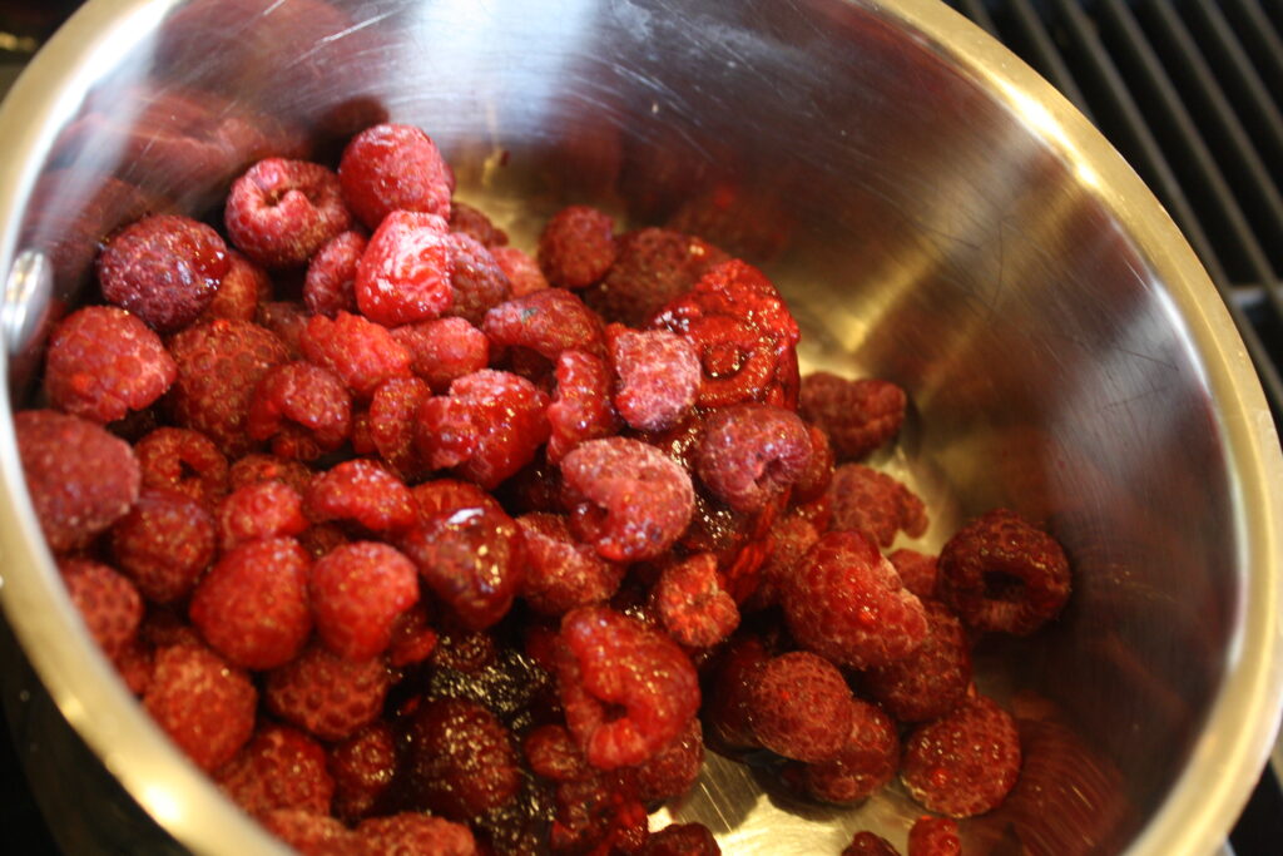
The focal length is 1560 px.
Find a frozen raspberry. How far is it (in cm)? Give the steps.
Position in the image: (624, 686)
Opposite edges: (585, 607), (653, 755)
Span in pixels = √((653 − 585)² + (755 − 607)²) = 163 px
True span ≈ 2.1 cm
Depth = focal length × true span ÷ span in pixels = 1560 × 2.1 ÷ 163 = 20.1 cm
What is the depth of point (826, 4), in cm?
23.9
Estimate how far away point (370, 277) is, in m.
0.224
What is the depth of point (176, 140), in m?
0.224
